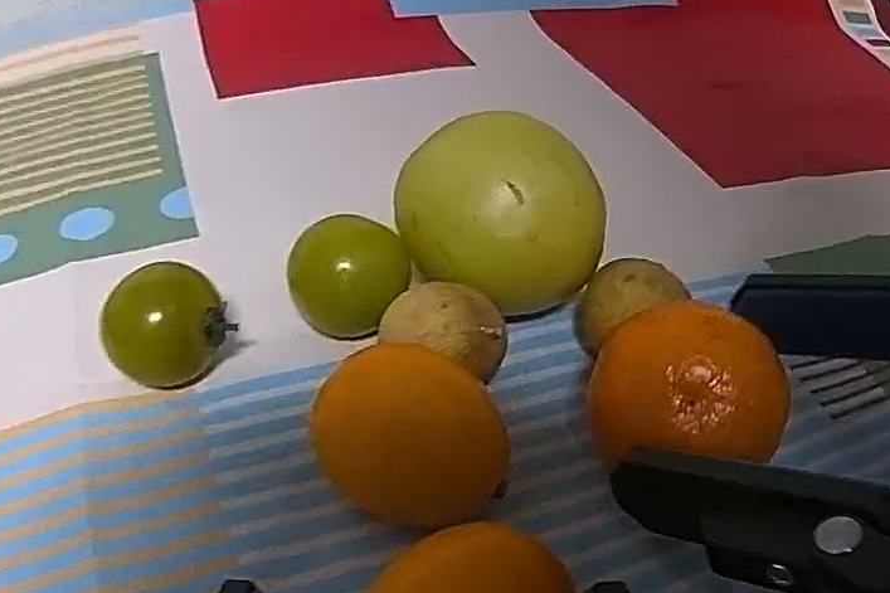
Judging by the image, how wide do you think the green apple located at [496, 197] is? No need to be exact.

To fit around the green apple located at [496, 197], the fingers should spread 5 cm.

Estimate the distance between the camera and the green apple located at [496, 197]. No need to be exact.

The camera is separated from the green apple located at [496, 197] by 16 cm.

